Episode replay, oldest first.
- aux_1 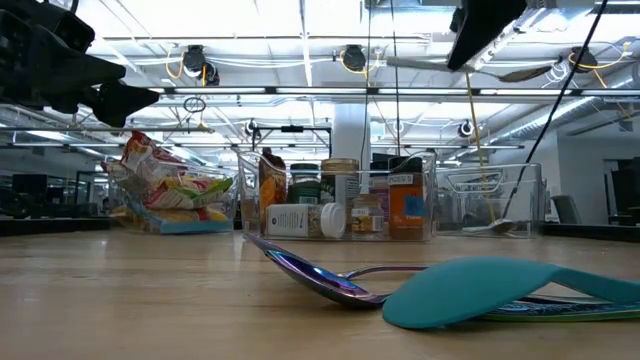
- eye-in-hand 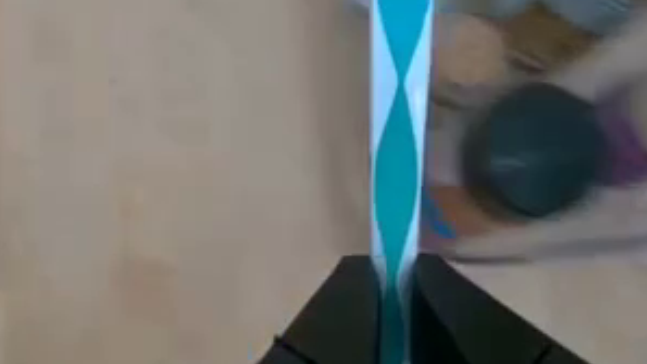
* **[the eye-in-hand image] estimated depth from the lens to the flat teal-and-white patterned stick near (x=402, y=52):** 8.4 centimeters
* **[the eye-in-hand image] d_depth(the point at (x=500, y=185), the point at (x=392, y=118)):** 13.4 centimeters
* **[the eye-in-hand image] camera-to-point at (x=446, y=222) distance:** 27.9 centimeters
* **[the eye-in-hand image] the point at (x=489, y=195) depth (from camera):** 22.7 centimeters
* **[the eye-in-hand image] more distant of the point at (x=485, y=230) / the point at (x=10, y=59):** the point at (x=10, y=59)
